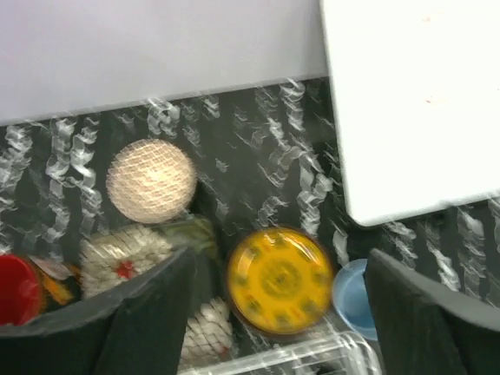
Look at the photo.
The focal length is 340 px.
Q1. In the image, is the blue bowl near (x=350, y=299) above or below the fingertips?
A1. below

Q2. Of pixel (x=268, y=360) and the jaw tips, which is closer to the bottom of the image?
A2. pixel (x=268, y=360)

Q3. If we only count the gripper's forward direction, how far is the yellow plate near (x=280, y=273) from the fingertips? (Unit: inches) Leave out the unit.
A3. 6.4

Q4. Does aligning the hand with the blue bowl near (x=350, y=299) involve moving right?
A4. yep

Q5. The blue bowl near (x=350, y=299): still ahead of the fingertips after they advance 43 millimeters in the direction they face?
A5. yep

